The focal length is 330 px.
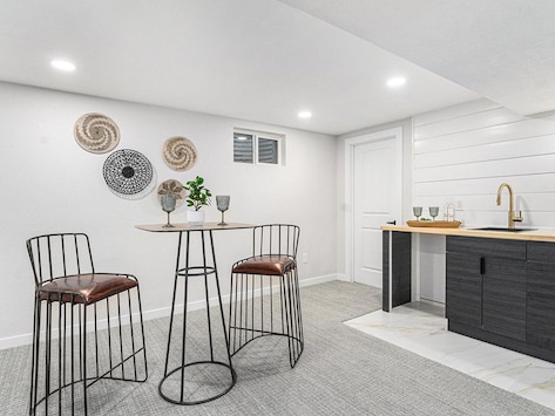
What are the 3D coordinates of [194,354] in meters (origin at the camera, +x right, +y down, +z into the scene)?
(-0.67, 1.19, 2.69)

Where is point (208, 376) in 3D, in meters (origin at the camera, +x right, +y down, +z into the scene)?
(-0.48, 1.18, 2.32)

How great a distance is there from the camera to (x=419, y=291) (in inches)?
159

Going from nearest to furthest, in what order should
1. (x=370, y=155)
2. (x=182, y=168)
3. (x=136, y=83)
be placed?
(x=136, y=83) → (x=182, y=168) → (x=370, y=155)

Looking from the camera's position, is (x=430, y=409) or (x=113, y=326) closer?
(x=430, y=409)

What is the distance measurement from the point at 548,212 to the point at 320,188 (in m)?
2.81

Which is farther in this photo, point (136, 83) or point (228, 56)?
point (136, 83)

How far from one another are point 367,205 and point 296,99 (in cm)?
210

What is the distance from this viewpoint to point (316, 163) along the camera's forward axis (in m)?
5.03

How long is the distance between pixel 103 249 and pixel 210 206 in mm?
1177

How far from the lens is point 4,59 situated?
2.40 meters

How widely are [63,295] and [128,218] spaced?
1.77 metres

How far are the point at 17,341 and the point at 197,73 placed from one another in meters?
2.81

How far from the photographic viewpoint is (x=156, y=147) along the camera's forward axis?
3.59m

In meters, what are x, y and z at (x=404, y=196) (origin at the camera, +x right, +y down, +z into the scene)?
(1.64, -0.15, 4.21)

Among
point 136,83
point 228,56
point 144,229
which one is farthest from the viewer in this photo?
point 136,83

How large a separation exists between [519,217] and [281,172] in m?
2.79

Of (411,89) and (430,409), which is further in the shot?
(411,89)

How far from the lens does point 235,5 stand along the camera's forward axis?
5.78 ft

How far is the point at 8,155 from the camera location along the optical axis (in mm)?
2873

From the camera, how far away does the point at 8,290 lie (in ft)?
9.51

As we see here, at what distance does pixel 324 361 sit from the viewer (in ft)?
8.19

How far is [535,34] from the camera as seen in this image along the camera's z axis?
1.63 m
